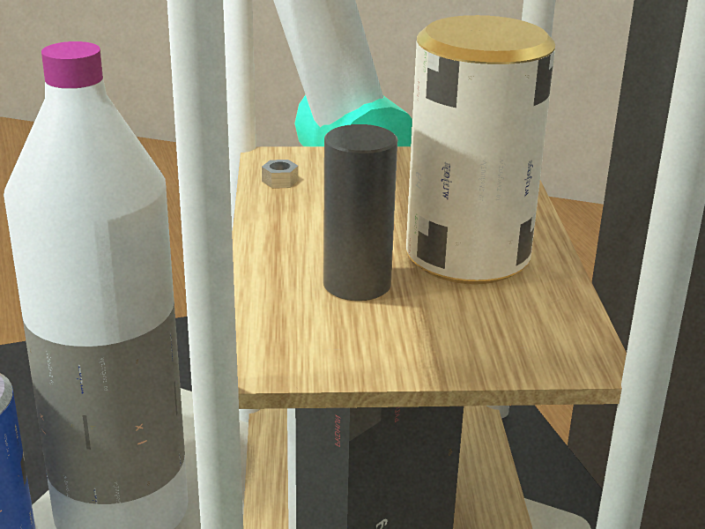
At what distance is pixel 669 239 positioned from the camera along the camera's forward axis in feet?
1.371

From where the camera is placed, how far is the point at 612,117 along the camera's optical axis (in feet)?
8.991

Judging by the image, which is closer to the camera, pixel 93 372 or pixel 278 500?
pixel 93 372

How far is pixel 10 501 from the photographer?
62.4 cm

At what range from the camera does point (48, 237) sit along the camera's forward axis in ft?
1.839

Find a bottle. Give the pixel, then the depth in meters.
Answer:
(98, 305), 0.581 meters

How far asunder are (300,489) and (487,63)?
0.244 meters

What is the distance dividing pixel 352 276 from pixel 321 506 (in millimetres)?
129

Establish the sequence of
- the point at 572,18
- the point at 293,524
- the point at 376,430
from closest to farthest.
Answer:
the point at 376,430, the point at 293,524, the point at 572,18

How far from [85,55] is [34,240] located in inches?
3.99

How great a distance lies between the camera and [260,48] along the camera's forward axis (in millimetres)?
2948

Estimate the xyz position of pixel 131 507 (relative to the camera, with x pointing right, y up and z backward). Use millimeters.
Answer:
(-136, -150, -653)

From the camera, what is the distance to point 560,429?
1992mm

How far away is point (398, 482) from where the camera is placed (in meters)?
0.569

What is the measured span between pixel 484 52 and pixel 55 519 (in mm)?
411

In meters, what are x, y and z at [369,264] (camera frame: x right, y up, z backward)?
(0.008, 0.000, -0.513)

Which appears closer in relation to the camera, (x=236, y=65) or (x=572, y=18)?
(x=236, y=65)

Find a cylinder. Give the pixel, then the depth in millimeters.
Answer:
(359, 211), 498 millimeters

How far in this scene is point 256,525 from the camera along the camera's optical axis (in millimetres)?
680
